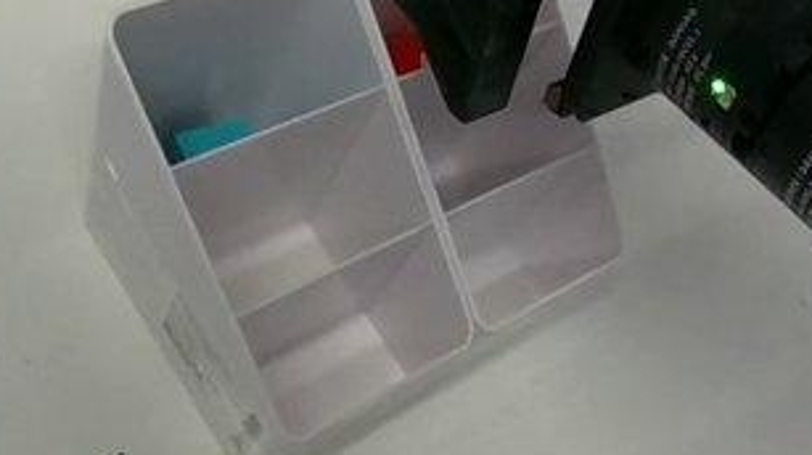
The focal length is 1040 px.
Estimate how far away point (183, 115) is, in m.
0.423
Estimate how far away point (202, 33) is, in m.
0.373
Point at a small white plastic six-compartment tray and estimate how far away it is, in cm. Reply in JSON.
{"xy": [286, 308], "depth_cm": 39.5}
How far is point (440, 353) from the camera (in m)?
0.446
